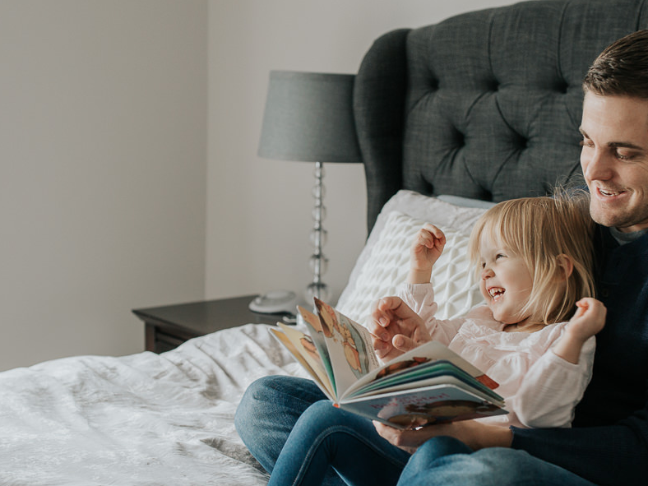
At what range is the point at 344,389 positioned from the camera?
108 centimetres

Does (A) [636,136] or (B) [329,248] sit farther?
(B) [329,248]

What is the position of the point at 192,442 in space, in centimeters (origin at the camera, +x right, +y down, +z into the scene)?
(-23, 34, 151)

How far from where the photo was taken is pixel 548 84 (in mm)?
2062

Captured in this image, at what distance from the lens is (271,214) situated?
321 cm

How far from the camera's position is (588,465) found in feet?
3.68

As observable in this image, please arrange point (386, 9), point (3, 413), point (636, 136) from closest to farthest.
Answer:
1. point (636, 136)
2. point (3, 413)
3. point (386, 9)

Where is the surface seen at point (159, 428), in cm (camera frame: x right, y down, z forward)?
(-30, 34, 160)

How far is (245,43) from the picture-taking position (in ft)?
10.7

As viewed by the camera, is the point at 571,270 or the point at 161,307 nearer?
the point at 571,270

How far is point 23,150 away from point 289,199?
913 mm

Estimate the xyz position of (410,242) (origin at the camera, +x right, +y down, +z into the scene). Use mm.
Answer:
(188, -1, 1920)

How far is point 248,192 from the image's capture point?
3.31 meters

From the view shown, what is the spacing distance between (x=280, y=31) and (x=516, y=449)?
2.25 metres

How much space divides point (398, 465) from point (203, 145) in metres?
2.41

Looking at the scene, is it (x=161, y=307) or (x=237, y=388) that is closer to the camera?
(x=237, y=388)

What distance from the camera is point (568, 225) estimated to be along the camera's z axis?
1.38m

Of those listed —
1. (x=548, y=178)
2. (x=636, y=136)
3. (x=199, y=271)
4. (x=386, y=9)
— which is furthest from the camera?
(x=199, y=271)

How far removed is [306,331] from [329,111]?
134 cm

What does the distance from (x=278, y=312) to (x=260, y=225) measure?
68cm

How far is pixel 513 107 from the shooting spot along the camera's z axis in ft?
6.92

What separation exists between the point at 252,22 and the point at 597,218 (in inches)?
85.3

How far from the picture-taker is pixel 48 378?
1848 millimetres
